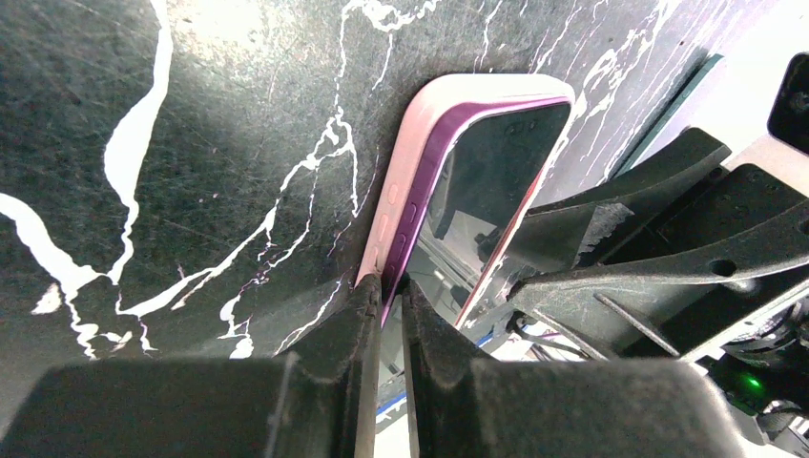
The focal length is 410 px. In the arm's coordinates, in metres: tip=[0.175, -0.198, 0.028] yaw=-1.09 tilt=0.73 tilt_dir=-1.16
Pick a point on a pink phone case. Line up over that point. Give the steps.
Pink phone case: pixel (420, 143)
Spot straight below the gripper: (369, 261)
Gap right in the picture ≈ 0.015 m
Gap up in the picture ≈ 0.054 m
Picture right, in the arm's axes = (cos(yaw), sin(yaw)) = (cos(-1.09), sin(-1.09)) = (0.462, -0.887)
Picture up, in the arm's axes = (-sin(yaw), cos(yaw)) = (0.887, 0.462)
Move = gap right · picture right + gap up · picture up = 0.015 · (0.462, -0.887) + 0.054 · (0.887, 0.462) = (0.055, 0.012) m
Goal = tip + move = (0.175, -0.198) + (0.055, 0.012) = (0.230, -0.186) m
Length of the move = √(0.055² + 0.012²) = 0.056 m
Already lined up (within 0.02 m)? 0.056 ≥ 0.02, so no
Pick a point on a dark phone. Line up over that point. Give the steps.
Dark phone: pixel (496, 162)
Spot straight below the gripper: (369, 261)
Gap right in the picture ≈ 0.039 m
Gap up in the picture ≈ 0.040 m
Picture right, in the arm's axes = (cos(yaw), sin(yaw)) = (cos(-1.09), sin(-1.09)) = (0.462, -0.887)
Picture up, in the arm's axes = (-sin(yaw), cos(yaw)) = (0.887, 0.462)
Move = gap right · picture right + gap up · picture up = 0.039 · (0.462, -0.887) + 0.040 · (0.887, 0.462) = (0.053, -0.016) m
Goal = tip + move = (0.175, -0.198) + (0.053, -0.016) = (0.228, -0.214) m
Length of the move = √(0.053² + (-0.016)²) = 0.055 m
Already lined up (within 0.02 m)? 0.055 ≥ 0.02, so no
